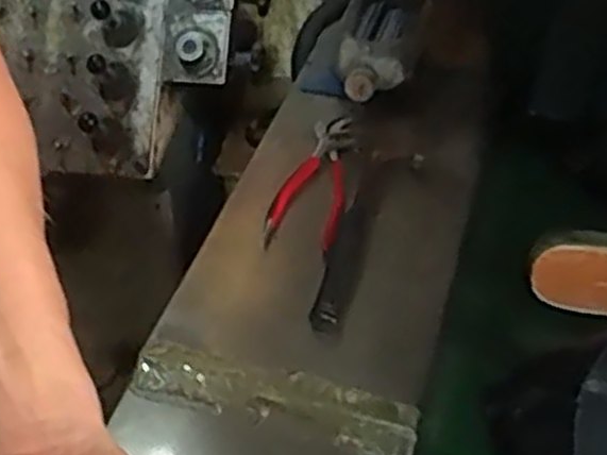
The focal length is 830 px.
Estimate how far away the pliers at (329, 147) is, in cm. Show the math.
Opposite edges: (350, 117), (264, 246)
Physical size across the view ≈ 14.8 cm
Apparent size = √((350 − 264)² + (246 − 117)²) = 155 px
Depth = focal length × physical size ÷ apparent size = 830 × 14.8 ÷ 155 = 79.3 cm
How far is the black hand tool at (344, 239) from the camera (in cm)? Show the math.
Opposite edges: (343, 165), (318, 333)
Physical size across the view ≈ 14.8 cm
Apparent size = √((343 − 318)² + (333 − 165)²) = 170 px
Depth = focal length × physical size ÷ apparent size = 830 × 14.8 ÷ 170 = 72.3 cm
